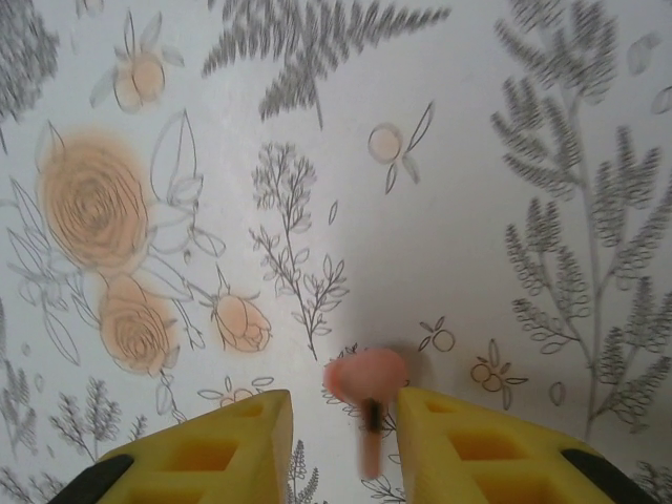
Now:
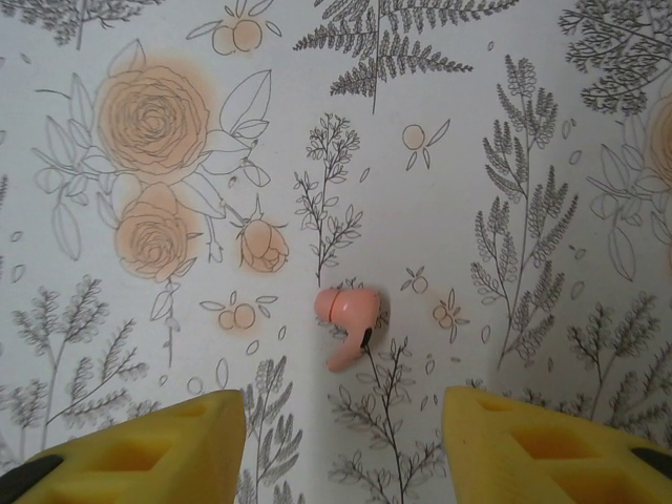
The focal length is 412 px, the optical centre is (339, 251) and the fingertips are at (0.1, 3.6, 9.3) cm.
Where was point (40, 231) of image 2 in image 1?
[41, 342]
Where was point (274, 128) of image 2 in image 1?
[211, 182]
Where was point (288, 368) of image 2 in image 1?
[307, 453]
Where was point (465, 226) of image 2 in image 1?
[492, 250]
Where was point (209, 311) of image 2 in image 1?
[209, 400]
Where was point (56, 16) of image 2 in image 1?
out of view
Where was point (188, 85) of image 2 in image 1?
[110, 158]
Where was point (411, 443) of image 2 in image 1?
out of view
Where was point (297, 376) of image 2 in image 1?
[321, 461]
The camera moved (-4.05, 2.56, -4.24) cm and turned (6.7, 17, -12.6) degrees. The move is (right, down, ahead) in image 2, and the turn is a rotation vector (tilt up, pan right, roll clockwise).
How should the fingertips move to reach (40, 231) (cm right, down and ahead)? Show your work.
Same point in image 1: (41, 342)
Lens distortion: small
With the camera's turn undone = (41, 342) rotated by (-6.7, -17, 12.6) degrees = (-247, 325)
Shift in x = -247 - 40 = -287 px
Pixels from centre = -247 - 339 = -586 px
Depth = (focal length × move right - pixels from centre × move ahead) / shift = (412 × (-4.05) - (-586) × (-4.24)) / (-287) = (-1668.6 - 2484.64) / (-287) = -4153.24 / (-287) = 14.5 cm
Right of the camera ≈ -10.7 cm
Down from the camera ≈ -0.7 cm
From the fingertips = (right, down, depth) - fingertips = (-10.7, -0.7, 14.5) - (0.1, 3.6, 9.3) = (-10.8, -4.3, 5.2) cm
Between the fingers? no
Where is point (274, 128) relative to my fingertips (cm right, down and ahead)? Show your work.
Same point in image 1: (211, 182)
Lens distortion: small
With the camera's turn undone = (211, 182) rotated by (-6.7, -17, 12.6) degrees = (80, 180)
Shift in x = 80 - 274 = -194 px
Pixels from centre = 80 - 339 = -259 px
Depth = (focal length × move right - pixels from centre × move ahead) / shift = (412 × (-4.05) - (-259) × (-4.24)) / (-194) = (-1668.6 - 1098.16) / (-194) = -2766.76 / (-194) = 14.3 cm
Right of the camera = (x - centre x) × depth / focal length = (274 - 339) × 14.3 / 412 = -2.3 cm
Down from the camera = (y - centre y) × depth / focal length = (128 - 251) × 14.3 / 412 = -4.3 cm
From the fingertips = (right, down, depth) - fingertips = (-2.3, -4.3, 14.3) - (0.1, 3.6, 9.3) = (-2.4, -7.9, 5.0) cm
Between the fingers? no
